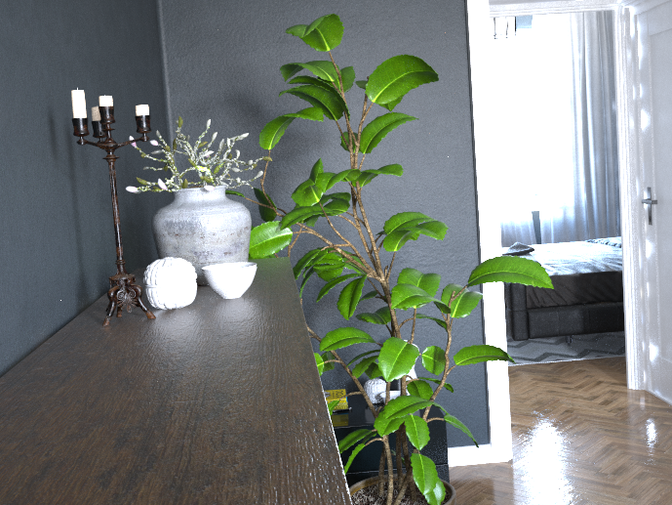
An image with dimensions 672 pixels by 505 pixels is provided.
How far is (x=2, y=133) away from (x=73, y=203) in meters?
0.48

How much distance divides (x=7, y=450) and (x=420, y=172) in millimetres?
3159

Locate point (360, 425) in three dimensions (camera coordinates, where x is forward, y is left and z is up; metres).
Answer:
(3.47, -0.10, -0.69)

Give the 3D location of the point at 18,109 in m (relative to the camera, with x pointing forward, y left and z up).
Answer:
(1.49, 0.55, 0.25)

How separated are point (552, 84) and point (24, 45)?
7.57 m

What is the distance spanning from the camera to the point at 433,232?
2.67 metres

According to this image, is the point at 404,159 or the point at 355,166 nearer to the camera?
the point at 355,166

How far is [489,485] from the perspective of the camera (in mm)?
3767

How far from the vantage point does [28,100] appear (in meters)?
1.56

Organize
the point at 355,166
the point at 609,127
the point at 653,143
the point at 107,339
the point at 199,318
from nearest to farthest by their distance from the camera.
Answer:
the point at 107,339
the point at 199,318
the point at 355,166
the point at 653,143
the point at 609,127

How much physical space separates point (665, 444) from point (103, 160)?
10.1 ft

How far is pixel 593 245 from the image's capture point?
23.0 feet

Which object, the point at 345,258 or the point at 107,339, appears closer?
the point at 107,339

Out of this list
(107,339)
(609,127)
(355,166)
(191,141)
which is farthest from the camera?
(609,127)

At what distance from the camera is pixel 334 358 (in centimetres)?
326

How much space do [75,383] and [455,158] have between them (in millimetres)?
2959

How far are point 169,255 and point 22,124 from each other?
60 cm

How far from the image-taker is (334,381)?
157 inches

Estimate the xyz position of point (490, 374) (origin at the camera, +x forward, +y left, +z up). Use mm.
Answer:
(3997, -708, -560)

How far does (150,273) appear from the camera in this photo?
1.71 metres

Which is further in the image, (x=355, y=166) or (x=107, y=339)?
(x=355, y=166)

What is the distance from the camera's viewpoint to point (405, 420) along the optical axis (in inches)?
110

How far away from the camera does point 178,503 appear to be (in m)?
0.72
